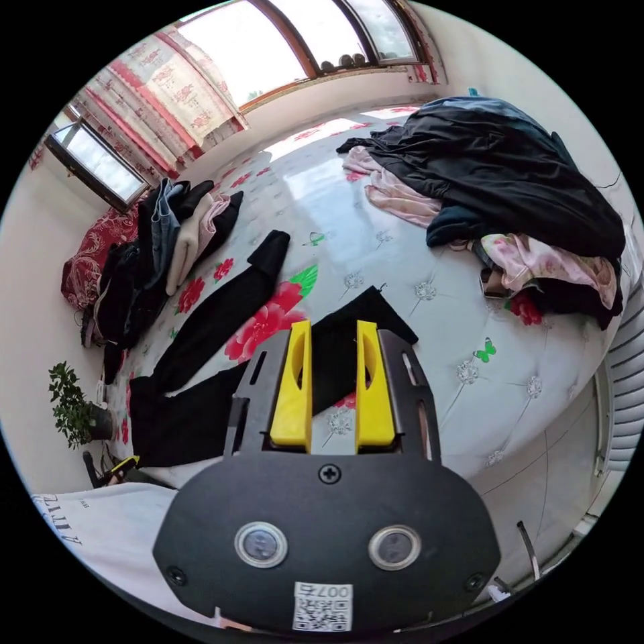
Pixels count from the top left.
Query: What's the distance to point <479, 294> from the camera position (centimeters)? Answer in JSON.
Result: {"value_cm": 23.8}
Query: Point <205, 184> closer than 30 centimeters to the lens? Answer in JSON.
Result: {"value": false}
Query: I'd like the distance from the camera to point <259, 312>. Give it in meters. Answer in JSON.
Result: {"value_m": 0.377}
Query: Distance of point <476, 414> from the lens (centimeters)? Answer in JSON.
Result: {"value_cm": 18.7}
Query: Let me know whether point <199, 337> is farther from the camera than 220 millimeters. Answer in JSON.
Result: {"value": true}
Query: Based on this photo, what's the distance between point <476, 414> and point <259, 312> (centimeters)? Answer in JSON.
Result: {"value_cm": 41.7}
